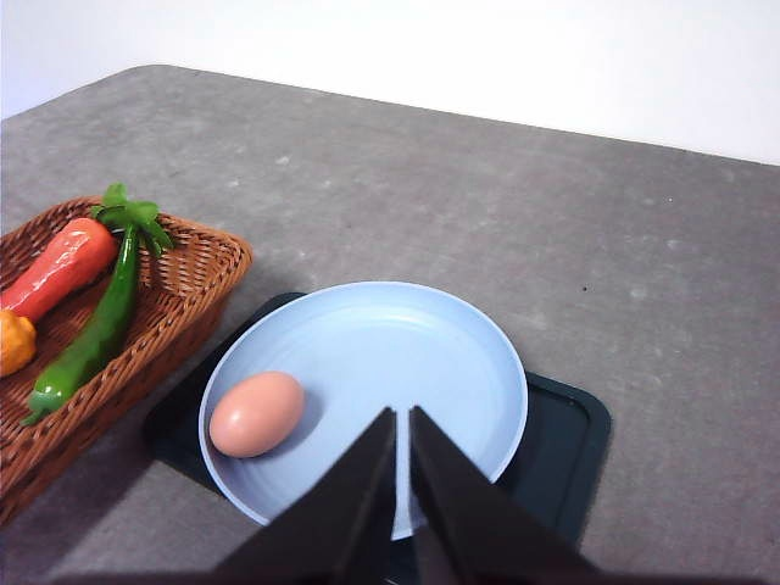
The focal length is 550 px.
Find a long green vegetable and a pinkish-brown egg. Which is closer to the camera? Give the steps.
Long green vegetable: pixel (96, 323), depth ≈ 38.5 cm
Pinkish-brown egg: pixel (256, 412), depth ≈ 31.1 cm
Compare the depths: 31.1 < 38.5
Closer to the camera: pinkish-brown egg
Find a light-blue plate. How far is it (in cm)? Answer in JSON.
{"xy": [414, 355], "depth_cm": 38.6}
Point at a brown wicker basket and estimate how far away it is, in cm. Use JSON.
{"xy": [183, 305], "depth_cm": 35.6}
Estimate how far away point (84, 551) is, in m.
0.298
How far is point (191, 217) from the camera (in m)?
0.552
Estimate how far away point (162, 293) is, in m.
0.444
